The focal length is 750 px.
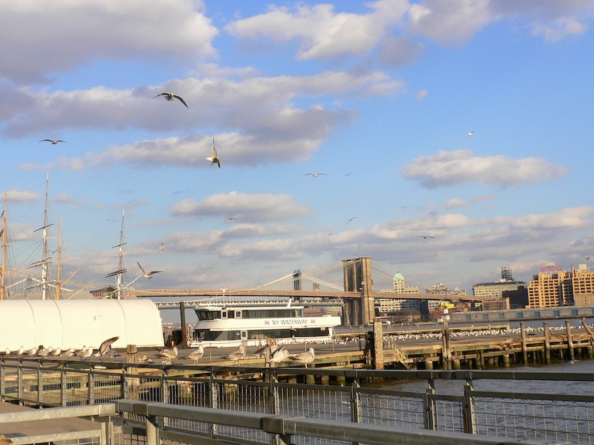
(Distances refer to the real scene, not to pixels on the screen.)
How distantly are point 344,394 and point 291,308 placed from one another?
3640 cm

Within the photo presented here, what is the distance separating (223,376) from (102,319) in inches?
488

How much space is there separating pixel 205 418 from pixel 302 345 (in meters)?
57.0

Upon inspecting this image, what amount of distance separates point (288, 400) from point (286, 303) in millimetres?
45407

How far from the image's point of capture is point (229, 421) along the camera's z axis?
3877mm

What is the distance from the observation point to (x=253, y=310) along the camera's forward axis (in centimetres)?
6323

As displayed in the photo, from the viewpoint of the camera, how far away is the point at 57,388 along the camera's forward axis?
2331 cm

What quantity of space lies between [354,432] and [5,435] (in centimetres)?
437

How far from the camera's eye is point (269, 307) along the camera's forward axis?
64536 mm

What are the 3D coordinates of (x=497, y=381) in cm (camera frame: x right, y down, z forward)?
(1061, 843, 4010)

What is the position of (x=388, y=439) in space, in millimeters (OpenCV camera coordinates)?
(370, 876, 3041)

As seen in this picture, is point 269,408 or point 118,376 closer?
point 269,408

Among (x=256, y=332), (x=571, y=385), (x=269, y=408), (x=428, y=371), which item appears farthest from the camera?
(x=256, y=332)

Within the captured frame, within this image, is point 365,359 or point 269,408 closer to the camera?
point 269,408

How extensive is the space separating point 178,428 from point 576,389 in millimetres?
34277

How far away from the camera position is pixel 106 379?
16.9 meters

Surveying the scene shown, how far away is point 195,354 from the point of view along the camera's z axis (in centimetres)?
3194

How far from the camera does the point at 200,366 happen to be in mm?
16599

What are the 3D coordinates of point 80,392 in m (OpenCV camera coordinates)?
(-5.47, 4.29, 18.69)

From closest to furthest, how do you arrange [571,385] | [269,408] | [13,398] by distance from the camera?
[269,408], [13,398], [571,385]

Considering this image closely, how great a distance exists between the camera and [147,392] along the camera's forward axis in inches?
1096

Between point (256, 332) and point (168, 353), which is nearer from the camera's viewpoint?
point (168, 353)

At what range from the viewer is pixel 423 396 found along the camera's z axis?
9.20 metres
